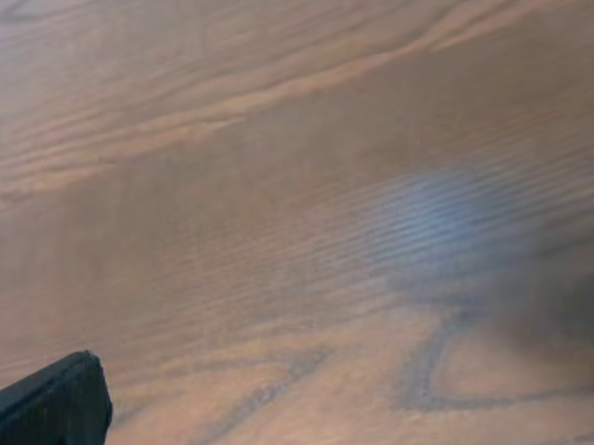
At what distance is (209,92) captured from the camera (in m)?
0.42

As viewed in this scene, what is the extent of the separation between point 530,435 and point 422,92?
215 mm

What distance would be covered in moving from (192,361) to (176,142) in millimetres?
164

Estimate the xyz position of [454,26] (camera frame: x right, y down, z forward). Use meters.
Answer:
(0.110, -0.137, 0.367)

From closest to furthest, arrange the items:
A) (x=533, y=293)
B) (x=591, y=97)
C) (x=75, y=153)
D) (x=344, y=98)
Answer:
(x=533, y=293) → (x=591, y=97) → (x=344, y=98) → (x=75, y=153)

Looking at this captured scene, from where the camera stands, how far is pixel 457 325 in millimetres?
279

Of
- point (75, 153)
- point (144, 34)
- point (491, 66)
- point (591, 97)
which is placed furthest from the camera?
point (144, 34)

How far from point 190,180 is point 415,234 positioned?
6.56 inches

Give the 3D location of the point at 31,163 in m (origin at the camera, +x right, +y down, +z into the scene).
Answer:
(-0.209, -0.048, 0.462)

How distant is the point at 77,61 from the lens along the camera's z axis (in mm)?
504

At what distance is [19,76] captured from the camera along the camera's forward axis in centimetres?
52.4

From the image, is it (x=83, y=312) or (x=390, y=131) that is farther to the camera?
(x=83, y=312)

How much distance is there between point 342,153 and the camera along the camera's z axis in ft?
1.16

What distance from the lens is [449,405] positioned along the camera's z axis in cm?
26.5

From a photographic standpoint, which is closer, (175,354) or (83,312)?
(175,354)

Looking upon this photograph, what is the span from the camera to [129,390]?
33.6 cm

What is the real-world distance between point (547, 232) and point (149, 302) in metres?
0.24

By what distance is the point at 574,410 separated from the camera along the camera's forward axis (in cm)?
24.2

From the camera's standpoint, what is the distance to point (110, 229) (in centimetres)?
39.8

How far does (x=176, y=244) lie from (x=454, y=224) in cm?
18.0

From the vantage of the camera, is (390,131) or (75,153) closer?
(390,131)

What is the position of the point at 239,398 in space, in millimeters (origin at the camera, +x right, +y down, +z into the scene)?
(-30, 95, 308)

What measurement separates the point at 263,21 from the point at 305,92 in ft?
0.30
